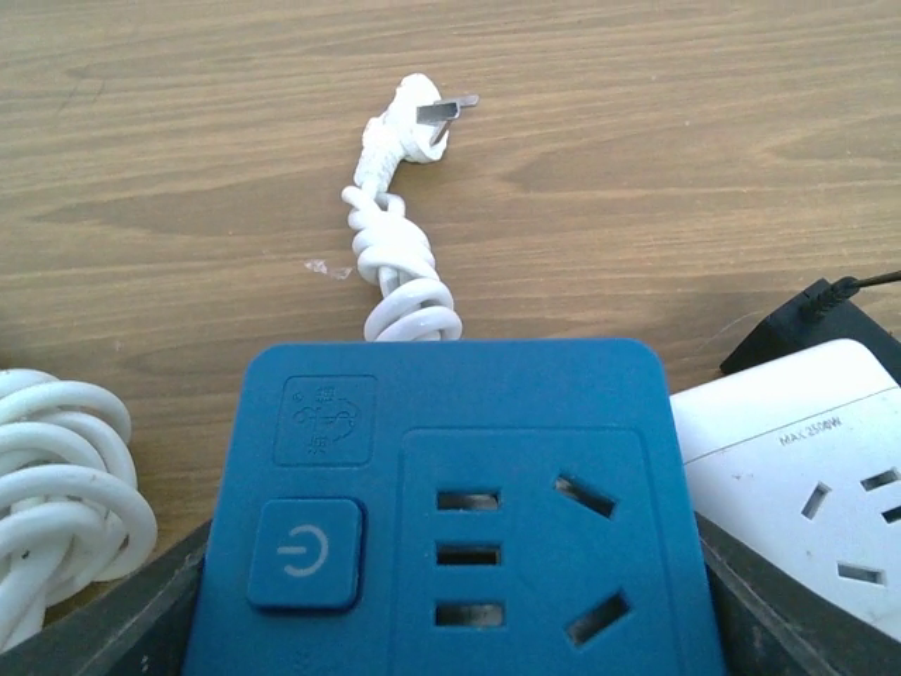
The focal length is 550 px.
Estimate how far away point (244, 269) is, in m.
0.207
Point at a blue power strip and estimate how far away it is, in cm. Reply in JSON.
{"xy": [458, 507], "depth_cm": 6.9}
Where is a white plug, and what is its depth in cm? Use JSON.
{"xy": [417, 119], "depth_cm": 20.7}
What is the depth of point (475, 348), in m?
0.077
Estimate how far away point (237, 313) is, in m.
0.198
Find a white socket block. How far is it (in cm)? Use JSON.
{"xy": [803, 479], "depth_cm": 10.8}
